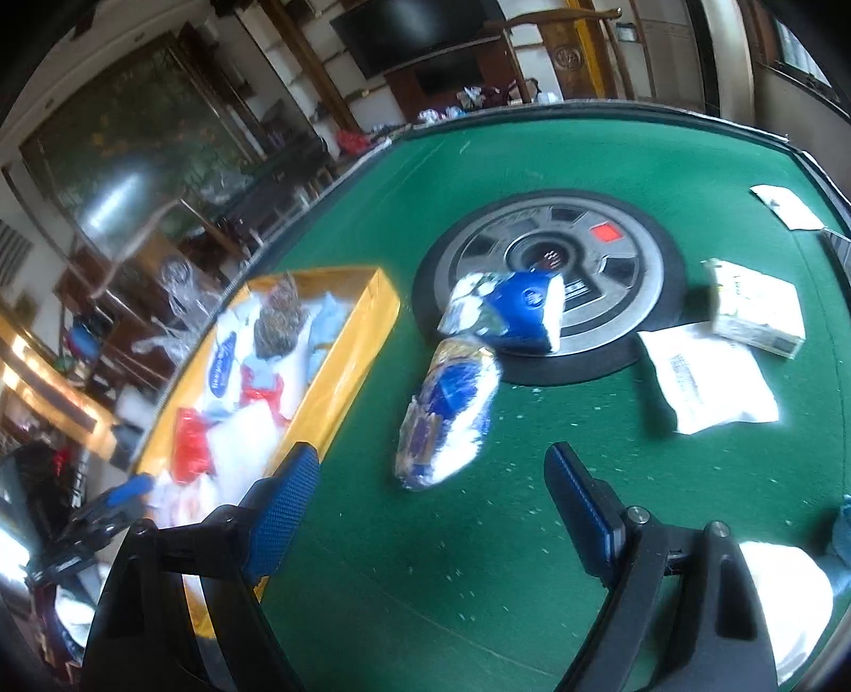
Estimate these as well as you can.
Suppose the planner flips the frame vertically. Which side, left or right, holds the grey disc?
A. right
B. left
A
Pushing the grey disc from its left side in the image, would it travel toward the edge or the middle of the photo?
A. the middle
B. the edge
B
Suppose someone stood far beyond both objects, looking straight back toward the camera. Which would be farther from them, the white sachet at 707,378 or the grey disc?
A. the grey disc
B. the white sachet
B
